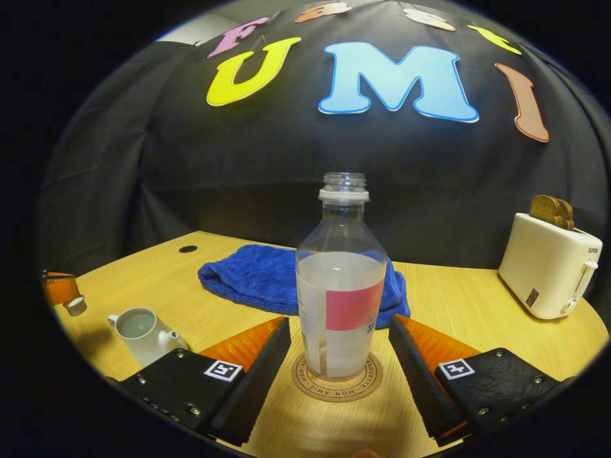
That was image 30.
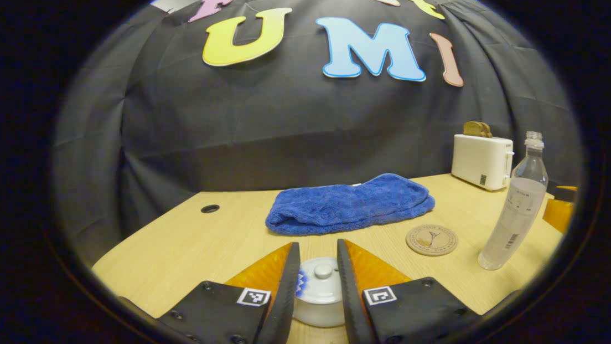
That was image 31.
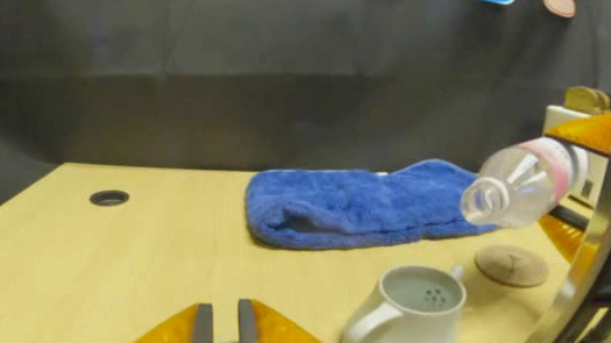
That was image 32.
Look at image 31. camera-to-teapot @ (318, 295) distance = 8.9cm
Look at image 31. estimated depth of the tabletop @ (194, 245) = 27.8cm
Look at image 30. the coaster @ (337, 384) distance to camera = 12.4cm
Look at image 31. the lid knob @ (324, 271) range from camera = 10.7cm
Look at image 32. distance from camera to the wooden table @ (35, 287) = 25.8cm
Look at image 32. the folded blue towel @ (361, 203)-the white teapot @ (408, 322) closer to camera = the white teapot
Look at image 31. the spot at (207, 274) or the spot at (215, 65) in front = the spot at (207, 274)
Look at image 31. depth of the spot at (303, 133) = 53.7cm
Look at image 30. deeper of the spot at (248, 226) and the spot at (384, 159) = the spot at (248, 226)
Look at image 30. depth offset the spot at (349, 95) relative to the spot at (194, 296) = 6.3cm
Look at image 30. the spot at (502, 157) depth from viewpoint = 24.2cm
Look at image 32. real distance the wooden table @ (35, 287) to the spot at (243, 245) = 23.0cm
